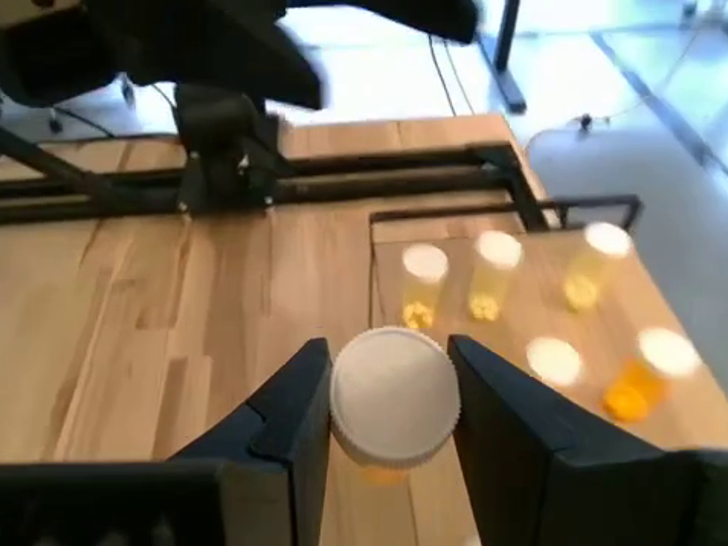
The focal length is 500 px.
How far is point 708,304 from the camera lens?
64.14 inches

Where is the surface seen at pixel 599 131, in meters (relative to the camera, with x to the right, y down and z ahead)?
(1.070, -0.645, 2.285)

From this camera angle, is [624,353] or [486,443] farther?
[624,353]

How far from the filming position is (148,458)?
42.3cm

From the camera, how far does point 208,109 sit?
0.539 m

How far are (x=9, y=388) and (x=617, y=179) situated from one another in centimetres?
217.1

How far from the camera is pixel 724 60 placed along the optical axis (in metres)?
2.713

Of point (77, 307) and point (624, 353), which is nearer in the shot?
point (624, 353)

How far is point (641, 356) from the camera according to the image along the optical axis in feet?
0.834

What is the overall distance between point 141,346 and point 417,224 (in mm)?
347

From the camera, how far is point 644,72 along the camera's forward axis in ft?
8.682

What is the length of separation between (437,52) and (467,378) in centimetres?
301.8

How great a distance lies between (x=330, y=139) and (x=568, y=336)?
507 mm

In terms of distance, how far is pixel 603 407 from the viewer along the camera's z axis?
11.80 inches

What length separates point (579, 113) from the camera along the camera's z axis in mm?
2378

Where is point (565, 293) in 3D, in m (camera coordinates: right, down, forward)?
(0.140, 0.014, 0.348)

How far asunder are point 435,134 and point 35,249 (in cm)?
56.6

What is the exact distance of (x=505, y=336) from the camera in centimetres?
33.4

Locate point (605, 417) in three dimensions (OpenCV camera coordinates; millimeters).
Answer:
(142, 85, 295)

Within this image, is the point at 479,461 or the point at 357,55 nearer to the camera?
the point at 479,461

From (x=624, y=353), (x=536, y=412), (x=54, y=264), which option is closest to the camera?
(x=536, y=412)

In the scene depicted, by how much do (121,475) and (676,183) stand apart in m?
2.407

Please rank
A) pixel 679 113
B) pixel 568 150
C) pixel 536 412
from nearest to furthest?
pixel 536 412 < pixel 568 150 < pixel 679 113
